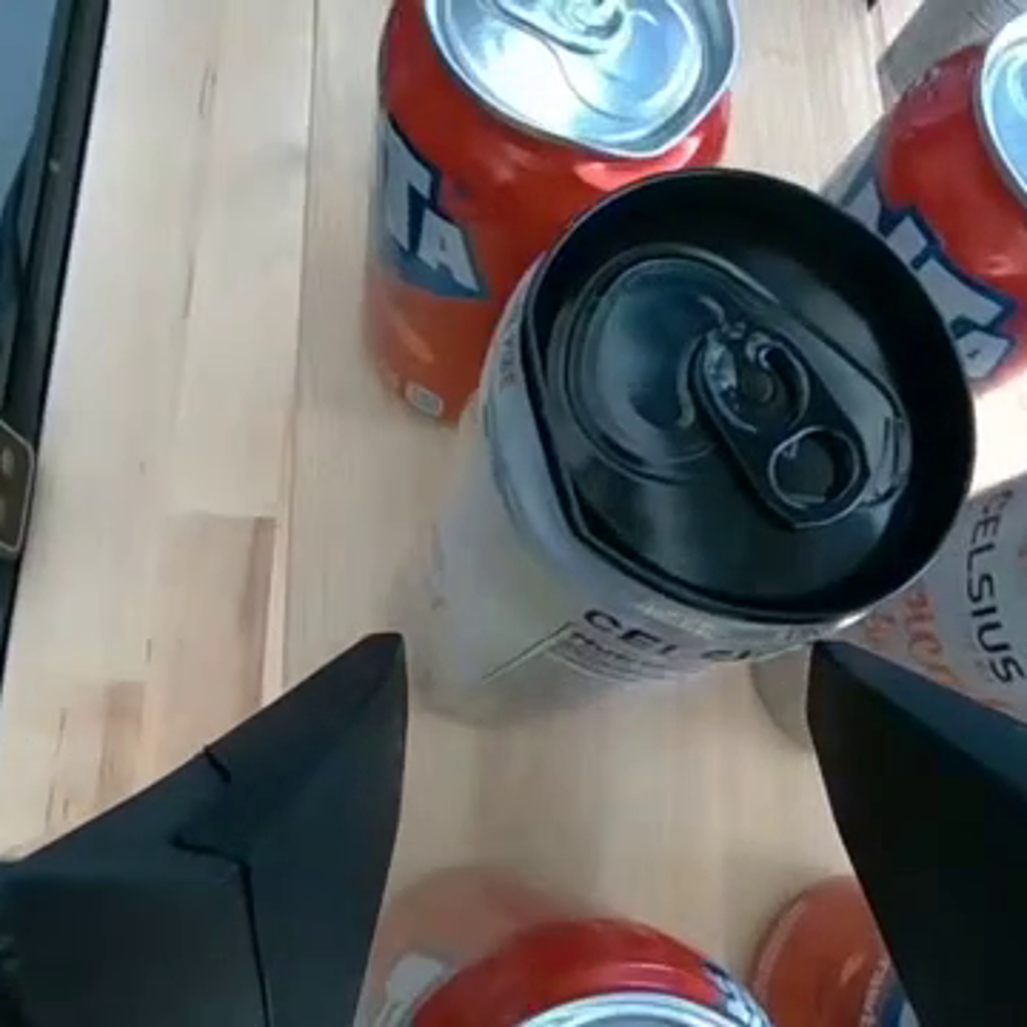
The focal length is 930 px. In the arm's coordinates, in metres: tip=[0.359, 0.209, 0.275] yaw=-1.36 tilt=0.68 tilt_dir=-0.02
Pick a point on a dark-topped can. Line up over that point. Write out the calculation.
Dark-topped can: at (714, 472)
Where the gripper would land: (488, 739)
Error right in the picture ~ 0.004 m
Error up in the picture ~ 0.020 m
Picture right, in the arm's axes = (cos(yaw), sin(yaw)) = (cos(-1.36), sin(-1.36)) = (0.209, -0.978)
Picture up, in the arm's axes = (-sin(yaw), cos(yaw)) = (0.978, 0.209)
Move = error right * picture right + error up * picture up = 0.004 * (0.209, -0.978) + 0.020 * (0.978, 0.209) = (0.020, 0.000) m
Goal = tip + move = (0.359, 0.209) + (0.020, 0.000) = (0.379, 0.209) m
Distance to move = sqrt(0.020**2 + 0.000**2) = 0.02000 m
Lined up to begin with (within 0.02 m)? 0.02000 >= 0.02, so no
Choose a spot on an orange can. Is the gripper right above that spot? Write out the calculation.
Orange can: at (823, 979)
Where the gripper would land: (488, 739)
Error right in the picture ~ 0.071 m
Error up in the picture ~ -0.053 m
Picture right, in the arm's axes = (cos(yaw), sin(yaw)) = (cos(-1.36), sin(-1.36)) = (0.209, -0.978)
Picture up, in the arm's axes = (-sin(yaw), cos(yaw)) = (0.978, 0.209)
Move = error right * picture right + error up * picture up = 0.071 * (0.209, -0.978) + (-0.053) * (0.978, 0.209) = (-0.037, -0.081) m
Goal = tip + move = (0.359, 0.209) + (-0.037, -0.081) = (0.322, 0.128) m
Distance to move = sqrt((-0.037)**2 + (-0.081)**2) = 0.089 m
Lined up (within 0.02 m)? 0.089 >= 0.02, so no
